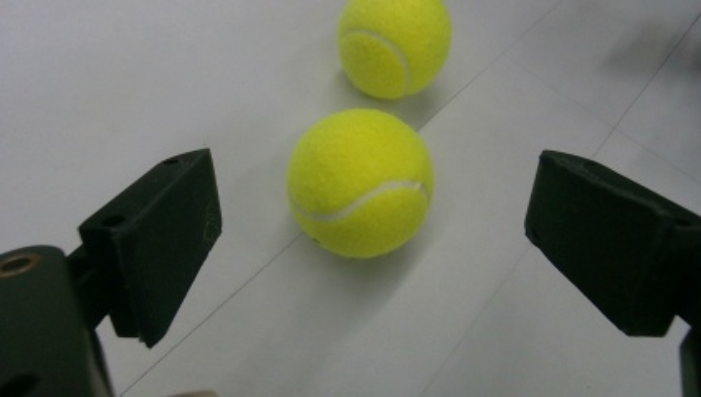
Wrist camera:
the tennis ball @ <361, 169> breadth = 2.3 inches
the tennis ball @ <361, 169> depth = 5.3 inches
